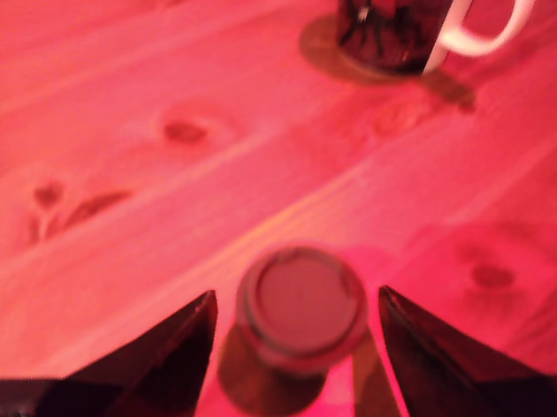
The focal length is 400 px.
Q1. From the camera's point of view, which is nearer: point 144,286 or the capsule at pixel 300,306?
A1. capsule at pixel 300,306

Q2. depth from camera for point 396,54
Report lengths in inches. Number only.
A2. 8.5

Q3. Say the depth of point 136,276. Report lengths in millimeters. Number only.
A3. 154

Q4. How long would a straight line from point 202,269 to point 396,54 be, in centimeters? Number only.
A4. 15.5

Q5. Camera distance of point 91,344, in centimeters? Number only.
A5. 13.8

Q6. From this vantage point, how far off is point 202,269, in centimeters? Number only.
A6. 15.5

